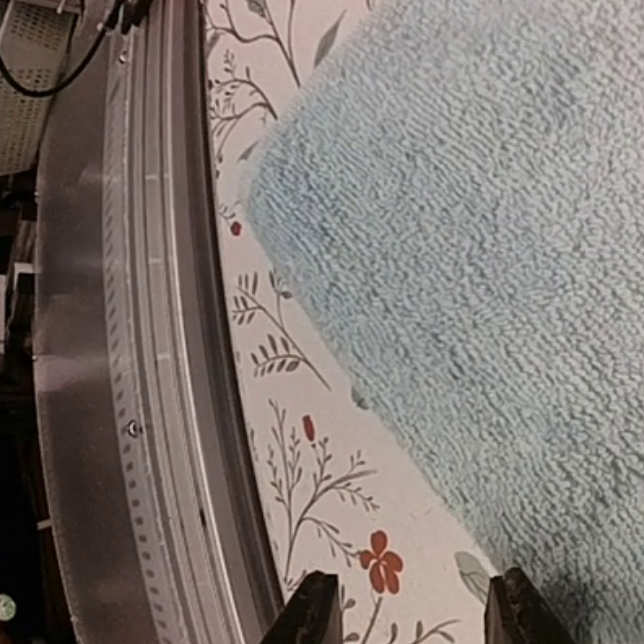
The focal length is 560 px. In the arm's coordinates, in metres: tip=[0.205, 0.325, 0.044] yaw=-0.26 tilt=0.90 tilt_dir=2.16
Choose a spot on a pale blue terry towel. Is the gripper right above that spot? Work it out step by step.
Pale blue terry towel: pixel (589, 207)
Going straight down, the gripper lands at: (499, 554)
Error right in the picture ≈ 0.027 m
Error up in the picture ≈ 0.070 m
Picture right, in the arm's axes = (cos(yaw), sin(yaw)) = (cos(-0.26), sin(-0.26)) = (0.966, -0.257)
Picture up, in the arm's axes = (-sin(yaw), cos(yaw)) = (0.257, 0.966)
Move = error right × picture right + error up × picture up = 0.027 × (0.966, -0.257) + 0.070 × (0.257, 0.966) = (0.044, 0.061) m
New position = tip + move = (0.205, 0.325) + (0.044, 0.061) = (0.249, 0.386) m
Distance to move = √(0.044² + 0.061²) = 0.075 m
Lined up (within 0.02 m)? 0.075 ≥ 0.02, so no
